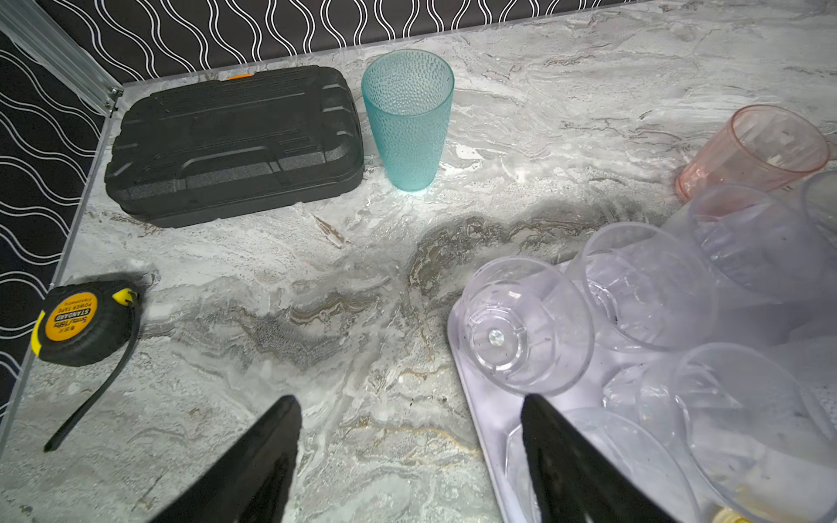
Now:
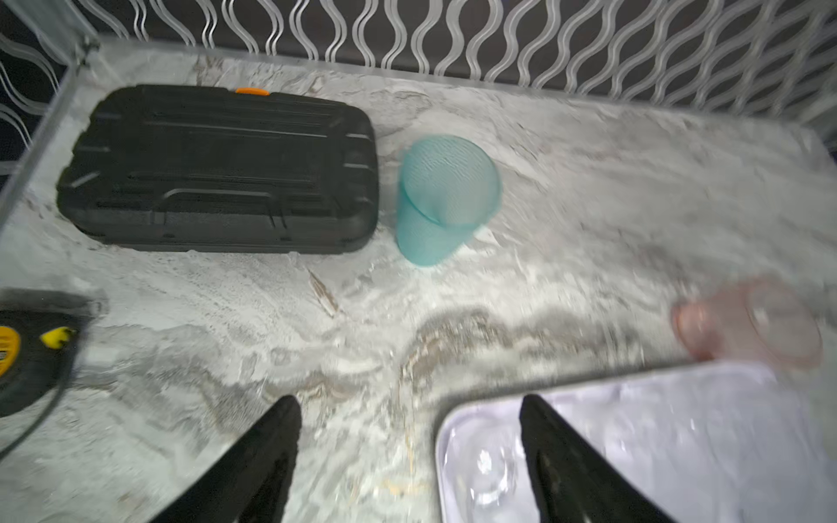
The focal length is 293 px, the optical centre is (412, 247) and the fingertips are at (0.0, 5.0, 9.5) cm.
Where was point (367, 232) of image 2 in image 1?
[354, 165]
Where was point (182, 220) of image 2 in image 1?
[199, 181]
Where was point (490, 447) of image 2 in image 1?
[501, 325]
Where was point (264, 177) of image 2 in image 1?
[258, 135]
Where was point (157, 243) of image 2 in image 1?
[186, 211]
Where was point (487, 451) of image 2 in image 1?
[498, 330]
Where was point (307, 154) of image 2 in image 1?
[290, 110]
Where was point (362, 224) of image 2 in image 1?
[347, 156]
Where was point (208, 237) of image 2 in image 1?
[223, 196]
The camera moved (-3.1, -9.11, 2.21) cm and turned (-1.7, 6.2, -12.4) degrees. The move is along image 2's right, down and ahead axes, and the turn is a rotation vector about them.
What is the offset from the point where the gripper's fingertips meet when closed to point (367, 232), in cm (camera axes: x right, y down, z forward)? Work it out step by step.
In image 1: (354, 165)
Lens distortion: small
With the camera's turn undone = (354, 165) rotated by (1.7, -6.2, 12.4) degrees = (341, 139)
Disparity in y = 139 − 232 = -93 px
Pixels from centre = 139 − 247 = -108 px
Depth = (focal length × move down − pixels from centre × move ahead) ÷ disparity = (293 × (-9.11) − (-108) × 2.21) ÷ (-93) = (-2669.23 − (-238.68)) ÷ (-93) = -2430.55 ÷ (-93) = 26.1 cm
Right of the camera = (x − centre x) × depth ÷ focal length = (367 − 412) × 26.1 ÷ 293 = -4.0 cm
Down from the camera = (y − centre y) × depth ÷ focal length = (232 − 247) × 26.1 ÷ 293 = -1.3 cm
Offset = (right, down, depth) − fingertips = (-4.0, -1.3, 26.1) − (0.0, 5.0, 9.5) = (-4.0, -6.3, 16.6) cm
Would closing now pinch that exact spot? no
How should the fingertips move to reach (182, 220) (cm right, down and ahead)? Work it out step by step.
In image 1: (199, 181)
Lens distortion: small
With the camera's turn undone = (199, 181) rotated by (1.7, -6.2, 12.4) degrees = (167, 113)
Disparity in y = 113 − 220 = -107 px
Pixels from centre = 113 − 247 = -134 px
Depth = (focal length × move down − pixels from centre × move ahead) ÷ disparity = (293 × (-9.11) − (-134) × 2.21) ÷ (-107) = (-2669.23 − (-296.14)) ÷ (-107) = -2373.09 ÷ (-107) = 22.2 cm
Right of the camera = (x − centre x) × depth ÷ focal length = (182 − 412) × 22.2 ÷ 293 = -17.4 cm
Down from the camera = (y − centre y) × depth ÷ focal length = (220 − 247) × 22.2 ÷ 293 = -2.0 cm
Offset = (right, down, depth) − fingertips = (-17.4, -2.0, 22.2) − (0.0, 5.0, 9.5) = (-17.4, -7.0, 12.7) cm
Would closing now pinch that exact spot? no
